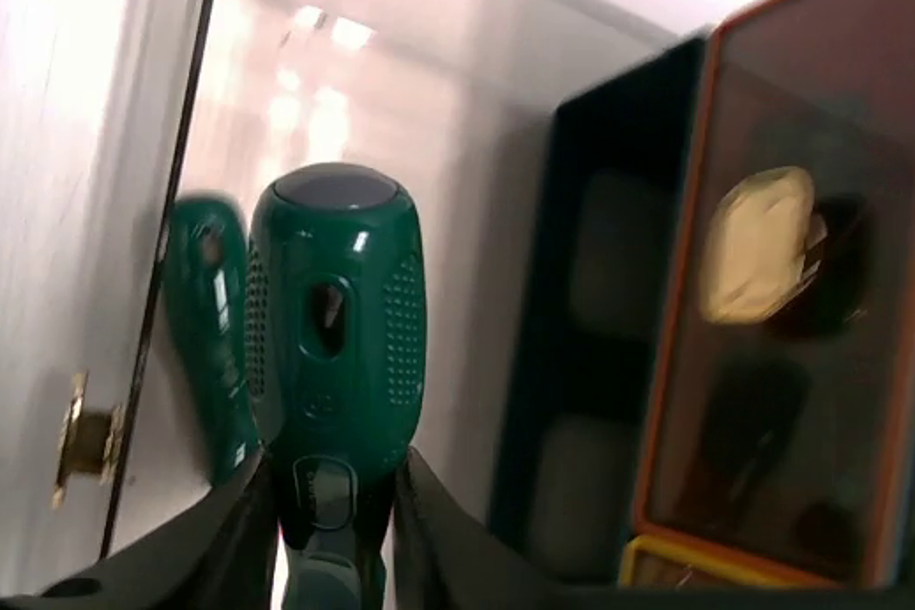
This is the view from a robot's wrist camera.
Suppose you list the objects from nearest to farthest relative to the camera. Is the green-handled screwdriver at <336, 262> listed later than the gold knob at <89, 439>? No
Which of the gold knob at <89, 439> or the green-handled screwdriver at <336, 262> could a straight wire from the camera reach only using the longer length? The gold knob
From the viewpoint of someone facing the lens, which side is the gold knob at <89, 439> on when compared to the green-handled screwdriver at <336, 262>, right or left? Right
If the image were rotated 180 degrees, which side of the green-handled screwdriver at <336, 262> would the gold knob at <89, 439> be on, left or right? Right
